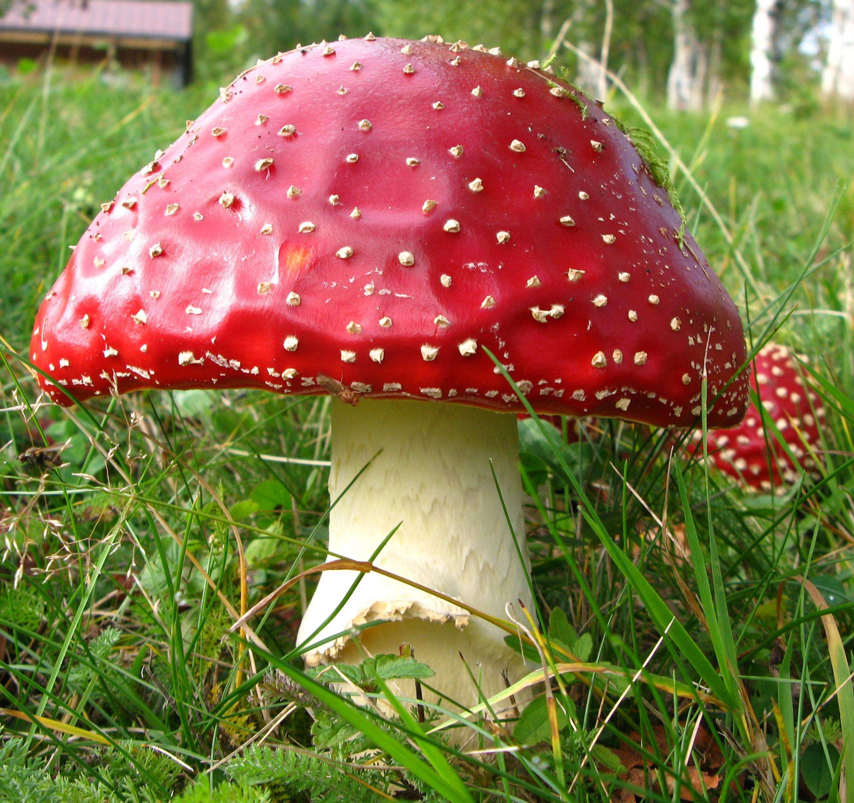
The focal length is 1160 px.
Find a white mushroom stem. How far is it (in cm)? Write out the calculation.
Position in the image: (424, 540)
Edges: (417, 402), (427, 696)
Apparent span = sqrt((427 - 417)^2 + (696 - 402)^2) = 294 px
Real span: about 6.7 cm
Depth = focal length * real span / apparent span = 1160 * 6.7 / 294 = 26.4 cm
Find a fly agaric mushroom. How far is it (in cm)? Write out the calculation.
Position in the image: (406, 307)
Edges: (129, 184), (733, 420)
Apparent span = sqrt((733 - 129)^2 + (420 - 184)^2) = 648 px
Real span: about 13.1 cm
Depth = focal length * real span / apparent span = 1160 * 13.1 / 648 = 23.5 cm
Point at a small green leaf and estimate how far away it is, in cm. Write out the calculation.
Position in the image: (540, 719)
Edges: (513, 736), (572, 701)
Apparent span = sqrt((572 - 513)^2 + (736 - 701)^2) = 69 px
Real span: about 1.4 cm
Depth = focal length * real span / apparent span = 1160 * 1.4 / 69 = 23.5 cm
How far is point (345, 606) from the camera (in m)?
0.26
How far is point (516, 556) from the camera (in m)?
0.27
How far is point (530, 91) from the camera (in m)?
0.25
